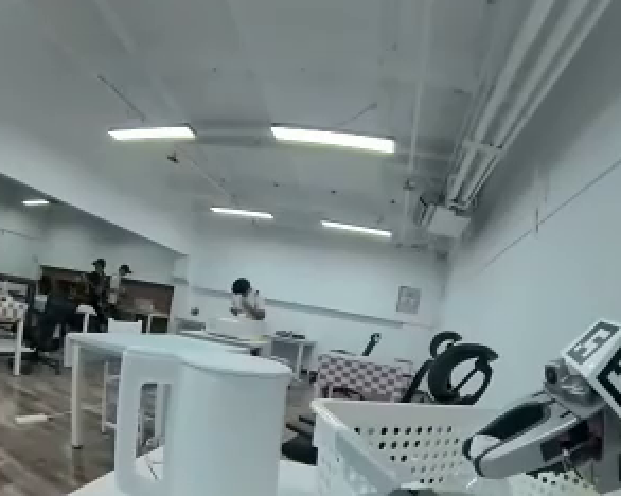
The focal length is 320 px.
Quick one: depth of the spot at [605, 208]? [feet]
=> 4.2 feet
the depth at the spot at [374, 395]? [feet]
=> 11.6 feet
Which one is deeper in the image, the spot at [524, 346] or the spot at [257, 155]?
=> the spot at [257, 155]
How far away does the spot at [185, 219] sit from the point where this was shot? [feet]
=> 22.6 feet
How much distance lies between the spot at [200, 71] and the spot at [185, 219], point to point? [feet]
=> 11.8 feet
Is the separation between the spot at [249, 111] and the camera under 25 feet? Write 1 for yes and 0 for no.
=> 1
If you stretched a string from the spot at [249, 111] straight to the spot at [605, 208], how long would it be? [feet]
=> 13.7 feet
